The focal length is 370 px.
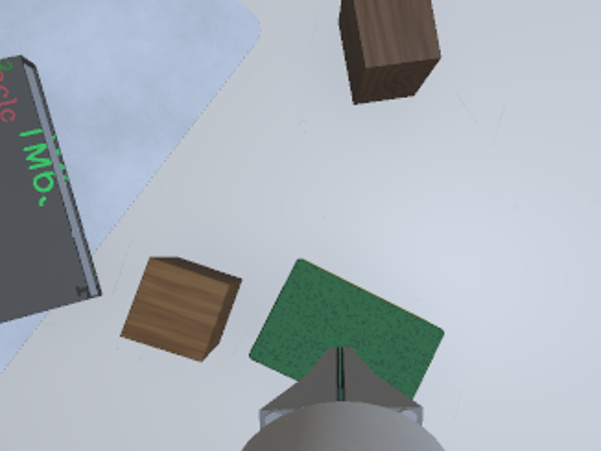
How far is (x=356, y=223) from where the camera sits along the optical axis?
0.236 metres

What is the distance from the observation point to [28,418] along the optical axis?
230 mm

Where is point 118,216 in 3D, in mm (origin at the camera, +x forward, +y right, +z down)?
(238, -106, -4)

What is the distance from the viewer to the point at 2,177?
22.8 cm

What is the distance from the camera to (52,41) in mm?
247

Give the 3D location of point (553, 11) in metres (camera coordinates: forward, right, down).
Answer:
(0.245, 0.173, -0.144)

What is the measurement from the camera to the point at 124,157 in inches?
9.48

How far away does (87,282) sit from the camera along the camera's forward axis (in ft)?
0.745

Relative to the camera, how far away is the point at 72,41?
0.247 meters

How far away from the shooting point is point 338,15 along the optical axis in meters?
0.247
